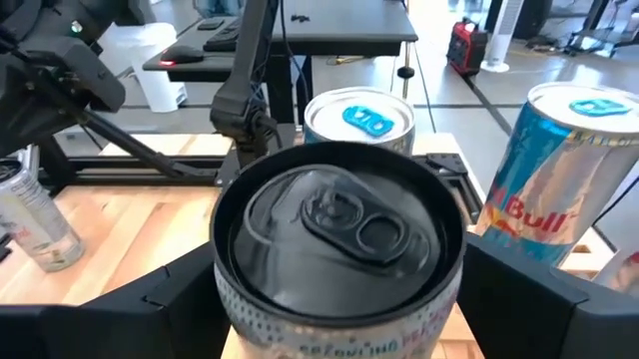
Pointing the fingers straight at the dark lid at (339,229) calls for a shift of 0.5 centimetres to the left and 1.5 centimetres up.
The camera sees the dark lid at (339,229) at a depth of 8.3 centimetres.
